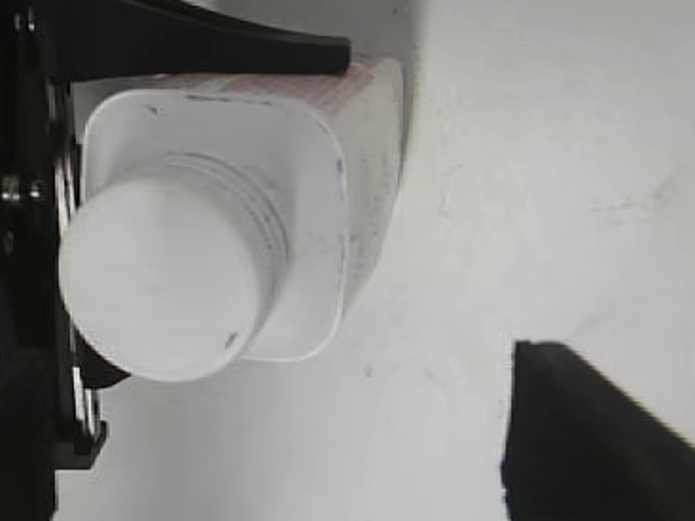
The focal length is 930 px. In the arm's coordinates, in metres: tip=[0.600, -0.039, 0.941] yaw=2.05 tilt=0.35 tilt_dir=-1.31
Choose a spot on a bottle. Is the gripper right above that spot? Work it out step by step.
Bottle: at (224, 235)
Going straight down, the gripper lands at: (459, 127)
Error right in the picture ≈ -0.023 m
Error up in the picture ≈ 0.008 m, ignoring height (the point only appears below the landing spot because of the viewpoint)
Picture right, in the arm's axes = (cos(yaw), sin(yaw)) = (cos(2.05), sin(2.05)) = (-0.461, 0.887)
Picture up, in the arm's axes = (-sin(yaw), cos(yaw)) = (-0.887, -0.461)
Move = error right × picture right + error up × picture up = -0.023 × (-0.461, 0.887) + 0.008 × (-0.887, -0.461) = (0.004, -0.024) m
Target = tip + move = (0.600, -0.039) + (0.004, -0.024) = (0.604, -0.063) m
Length of the move = √(0.004² + (-0.024)²) = 0.024 m
Lined up (within 0.02 m)? 0.024 ≥ 0.02, so no
